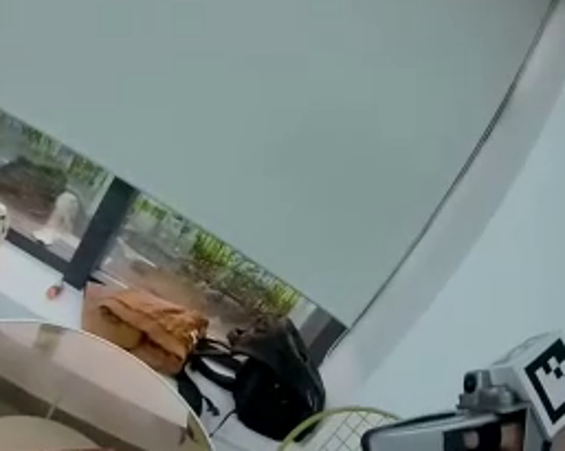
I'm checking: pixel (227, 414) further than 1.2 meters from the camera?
no
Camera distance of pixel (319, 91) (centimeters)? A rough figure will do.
103 centimeters
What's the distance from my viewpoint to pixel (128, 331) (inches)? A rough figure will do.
32 inches
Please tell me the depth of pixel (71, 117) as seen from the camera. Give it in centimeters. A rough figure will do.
85 centimeters
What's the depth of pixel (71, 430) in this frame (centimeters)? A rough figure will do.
62 centimeters
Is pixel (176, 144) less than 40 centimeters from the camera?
no
